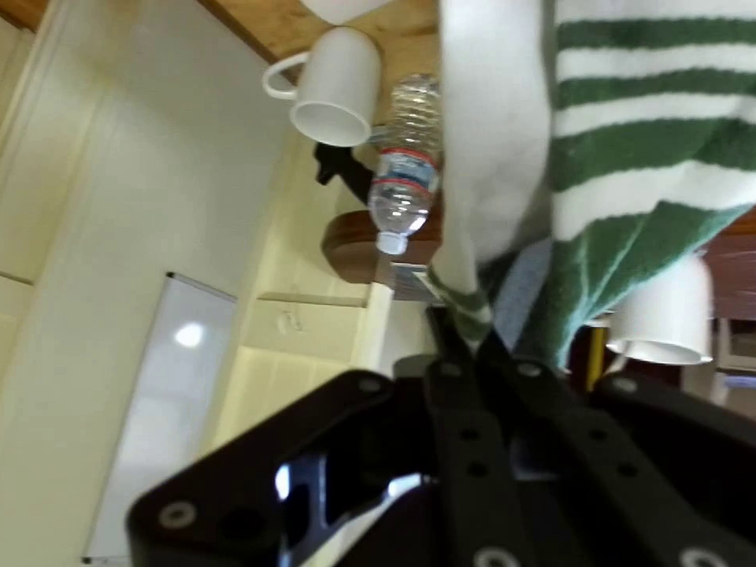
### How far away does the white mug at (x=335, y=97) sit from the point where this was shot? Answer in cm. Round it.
54 cm

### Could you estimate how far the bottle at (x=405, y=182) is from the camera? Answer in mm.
586 mm

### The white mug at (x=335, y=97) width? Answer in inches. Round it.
4 in

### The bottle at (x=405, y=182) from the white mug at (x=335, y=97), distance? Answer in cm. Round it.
11 cm

